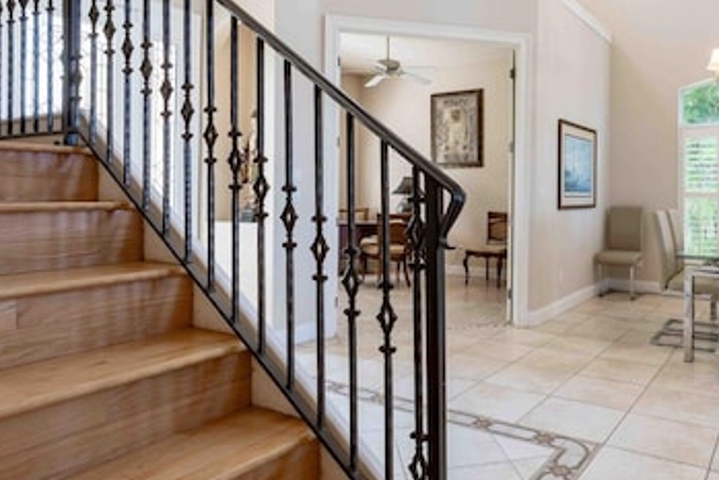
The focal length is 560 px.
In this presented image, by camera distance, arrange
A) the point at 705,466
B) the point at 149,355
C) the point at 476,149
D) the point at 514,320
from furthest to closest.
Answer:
the point at 476,149
the point at 514,320
the point at 705,466
the point at 149,355

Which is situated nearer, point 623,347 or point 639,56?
point 623,347

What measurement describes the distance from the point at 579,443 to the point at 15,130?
2.97m

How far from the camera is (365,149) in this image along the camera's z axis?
27.3 feet

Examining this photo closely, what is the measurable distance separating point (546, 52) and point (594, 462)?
3609 millimetres

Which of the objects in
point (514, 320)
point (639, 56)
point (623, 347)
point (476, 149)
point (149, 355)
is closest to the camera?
point (149, 355)

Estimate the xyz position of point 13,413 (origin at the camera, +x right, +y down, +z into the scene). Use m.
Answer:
(-0.68, 0.34, 1.36)

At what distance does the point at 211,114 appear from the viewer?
1.82m

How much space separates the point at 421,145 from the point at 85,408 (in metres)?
6.77

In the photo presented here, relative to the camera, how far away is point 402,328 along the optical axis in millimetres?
5103

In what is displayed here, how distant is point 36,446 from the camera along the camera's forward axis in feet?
4.64

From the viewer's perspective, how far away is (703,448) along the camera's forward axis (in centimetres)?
239

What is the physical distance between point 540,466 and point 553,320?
8.81ft

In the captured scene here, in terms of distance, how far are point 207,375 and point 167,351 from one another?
0.13 metres

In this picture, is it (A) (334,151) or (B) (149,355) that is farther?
(A) (334,151)

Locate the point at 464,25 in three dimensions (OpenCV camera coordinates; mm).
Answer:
(880, -1773, 4391)

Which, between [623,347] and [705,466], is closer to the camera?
[705,466]

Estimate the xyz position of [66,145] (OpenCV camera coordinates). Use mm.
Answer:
(-1084, -384, 2434)

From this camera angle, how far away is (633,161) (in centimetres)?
602

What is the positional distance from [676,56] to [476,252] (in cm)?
324

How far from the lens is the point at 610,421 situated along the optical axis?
2.76 m

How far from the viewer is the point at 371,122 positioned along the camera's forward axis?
4.88ft

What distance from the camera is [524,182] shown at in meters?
4.61
